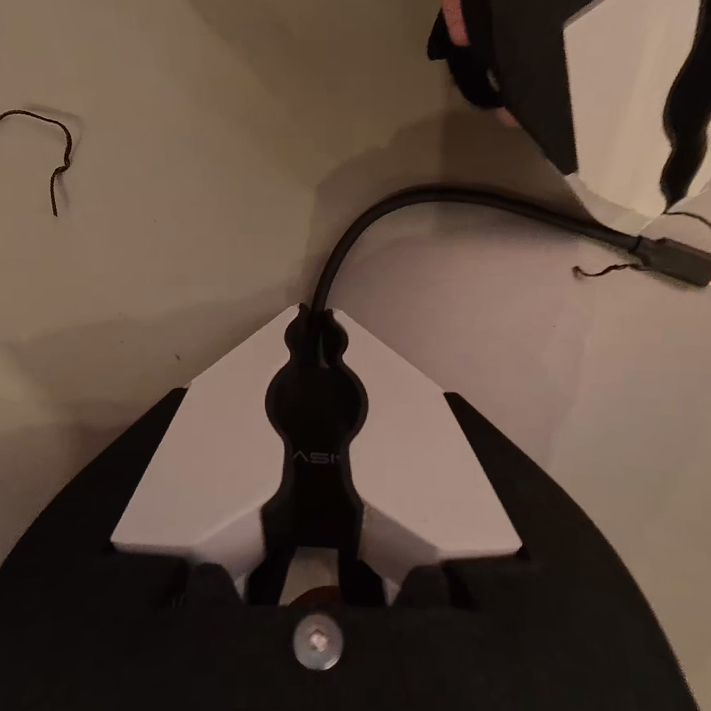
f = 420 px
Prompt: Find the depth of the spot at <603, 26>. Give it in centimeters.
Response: In camera coordinates, the spot at <603, 26> has a depth of 9.4 centimeters.

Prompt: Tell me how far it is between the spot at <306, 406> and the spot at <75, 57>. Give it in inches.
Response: From the spot at <306, 406> to the spot at <75, 57> it is 6.1 inches.

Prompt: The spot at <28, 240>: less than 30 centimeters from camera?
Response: yes

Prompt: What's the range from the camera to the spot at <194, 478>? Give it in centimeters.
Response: The camera is separated from the spot at <194, 478> by 7.2 centimeters.

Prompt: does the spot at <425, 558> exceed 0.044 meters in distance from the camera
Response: yes

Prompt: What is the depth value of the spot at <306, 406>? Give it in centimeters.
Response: The camera sees the spot at <306, 406> at a depth of 14.6 centimeters.

